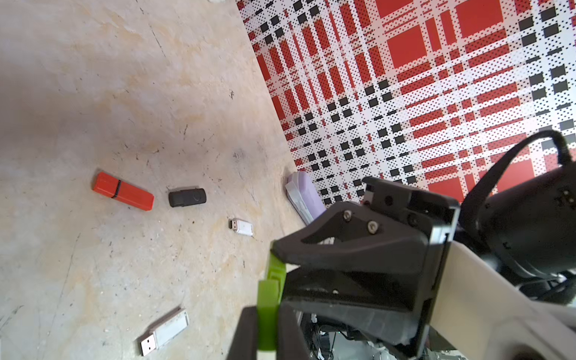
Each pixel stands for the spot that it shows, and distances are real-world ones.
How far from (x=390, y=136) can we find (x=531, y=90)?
0.284m

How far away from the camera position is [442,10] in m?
0.587

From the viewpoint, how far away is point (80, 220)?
19.6 cm

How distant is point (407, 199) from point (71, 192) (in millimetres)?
256

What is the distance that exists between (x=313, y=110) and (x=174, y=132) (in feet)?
1.590

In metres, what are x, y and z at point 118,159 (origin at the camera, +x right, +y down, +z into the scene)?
(-0.171, -0.020, 0.238)

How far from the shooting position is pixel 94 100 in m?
0.229

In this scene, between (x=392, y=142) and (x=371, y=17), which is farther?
(x=392, y=142)

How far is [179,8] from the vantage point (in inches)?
15.34

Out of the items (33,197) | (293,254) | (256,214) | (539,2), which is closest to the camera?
(293,254)

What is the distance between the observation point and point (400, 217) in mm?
164

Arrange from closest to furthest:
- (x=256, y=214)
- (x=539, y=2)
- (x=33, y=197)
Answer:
(x=33, y=197) < (x=256, y=214) < (x=539, y=2)

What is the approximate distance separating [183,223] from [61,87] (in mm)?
173

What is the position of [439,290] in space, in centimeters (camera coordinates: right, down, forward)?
(9.2, 6.3, 16.4)

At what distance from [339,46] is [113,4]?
526 mm

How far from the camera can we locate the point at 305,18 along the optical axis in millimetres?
660

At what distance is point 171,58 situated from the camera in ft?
1.132

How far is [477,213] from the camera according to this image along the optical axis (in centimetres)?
20.1

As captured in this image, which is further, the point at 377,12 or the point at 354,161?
the point at 354,161

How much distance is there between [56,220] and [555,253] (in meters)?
0.343

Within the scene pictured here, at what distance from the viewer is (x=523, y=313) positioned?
0.361 ft

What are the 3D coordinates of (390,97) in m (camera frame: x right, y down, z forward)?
(0.259, -0.198, 0.669)

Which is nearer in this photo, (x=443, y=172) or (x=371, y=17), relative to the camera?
(x=371, y=17)
